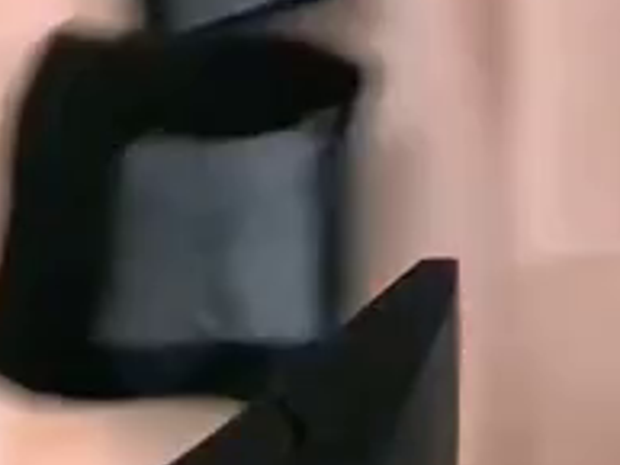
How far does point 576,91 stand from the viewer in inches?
10.35

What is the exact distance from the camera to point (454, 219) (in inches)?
10.40

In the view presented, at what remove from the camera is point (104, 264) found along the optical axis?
0.894 feet

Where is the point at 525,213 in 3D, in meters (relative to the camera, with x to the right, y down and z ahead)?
(0.055, -0.005, 0.260)

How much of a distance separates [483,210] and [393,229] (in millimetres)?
24

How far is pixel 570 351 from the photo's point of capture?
250mm

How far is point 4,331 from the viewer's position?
278 mm

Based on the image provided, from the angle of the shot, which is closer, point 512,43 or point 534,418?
point 534,418

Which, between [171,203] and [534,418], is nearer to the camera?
[534,418]

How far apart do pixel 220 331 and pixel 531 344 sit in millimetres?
76

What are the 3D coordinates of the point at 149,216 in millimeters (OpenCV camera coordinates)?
(-39, -5, 271)

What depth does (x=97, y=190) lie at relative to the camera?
27.6 cm

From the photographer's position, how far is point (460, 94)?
0.27 meters

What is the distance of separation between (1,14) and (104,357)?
109 millimetres

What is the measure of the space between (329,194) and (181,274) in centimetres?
4.1

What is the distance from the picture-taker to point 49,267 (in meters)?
0.28

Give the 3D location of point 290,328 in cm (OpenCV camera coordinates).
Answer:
(-0.3, 2.3, 26.0)

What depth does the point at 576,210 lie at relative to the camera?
0.843ft

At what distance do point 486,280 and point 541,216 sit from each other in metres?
0.02

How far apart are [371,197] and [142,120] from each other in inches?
2.40
